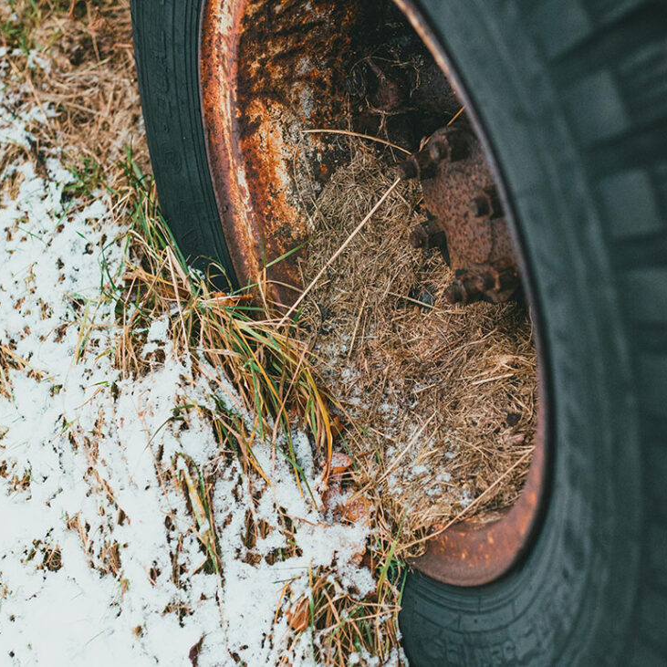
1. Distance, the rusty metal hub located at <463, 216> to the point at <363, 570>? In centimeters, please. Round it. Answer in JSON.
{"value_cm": 41}
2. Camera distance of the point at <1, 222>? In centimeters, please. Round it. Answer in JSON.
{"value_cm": 113}
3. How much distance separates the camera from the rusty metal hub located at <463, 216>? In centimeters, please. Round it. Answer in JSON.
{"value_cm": 83}
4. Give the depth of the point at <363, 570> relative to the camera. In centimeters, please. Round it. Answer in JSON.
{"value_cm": 87}
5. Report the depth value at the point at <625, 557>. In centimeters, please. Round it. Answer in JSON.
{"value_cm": 54}
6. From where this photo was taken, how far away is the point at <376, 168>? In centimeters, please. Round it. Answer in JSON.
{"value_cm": 95}
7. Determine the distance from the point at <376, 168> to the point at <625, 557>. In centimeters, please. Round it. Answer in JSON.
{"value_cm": 57}
